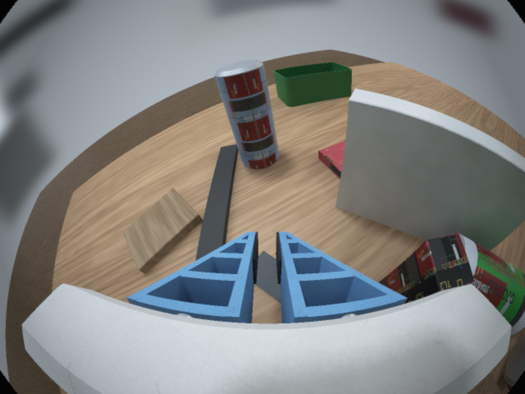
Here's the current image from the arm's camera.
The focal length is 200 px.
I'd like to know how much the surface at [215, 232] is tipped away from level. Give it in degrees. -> 0
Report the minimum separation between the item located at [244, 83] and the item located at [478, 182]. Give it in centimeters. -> 9.4
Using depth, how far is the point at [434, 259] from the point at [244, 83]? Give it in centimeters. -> 20.1
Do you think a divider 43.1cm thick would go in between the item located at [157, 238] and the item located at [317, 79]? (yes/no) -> No
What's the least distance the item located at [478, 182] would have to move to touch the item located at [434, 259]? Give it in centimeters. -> 4.7
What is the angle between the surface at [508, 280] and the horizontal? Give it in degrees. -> 4
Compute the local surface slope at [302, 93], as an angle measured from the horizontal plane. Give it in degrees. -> 90
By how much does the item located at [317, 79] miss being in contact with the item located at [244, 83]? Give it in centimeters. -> 14.1
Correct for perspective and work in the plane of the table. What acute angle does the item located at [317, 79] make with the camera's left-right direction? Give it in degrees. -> 14
